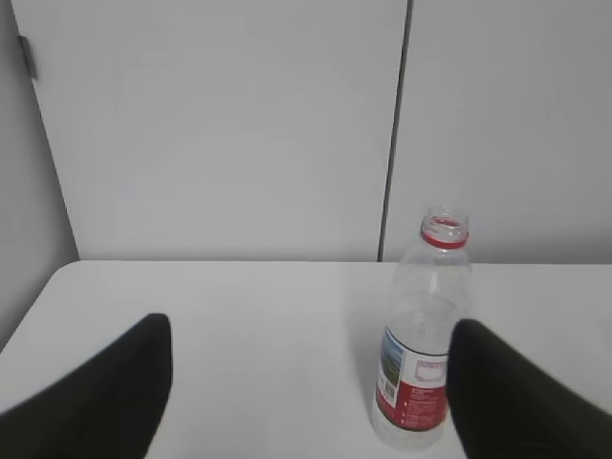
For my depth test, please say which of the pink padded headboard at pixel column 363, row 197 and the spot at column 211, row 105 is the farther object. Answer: No pink padded headboard visible.
Locate the bottle with one point. Answer: column 423, row 345
How much is the distance from the spot at column 65, row 325 to the spot at column 393, row 381? Answer: 356 millimeters.
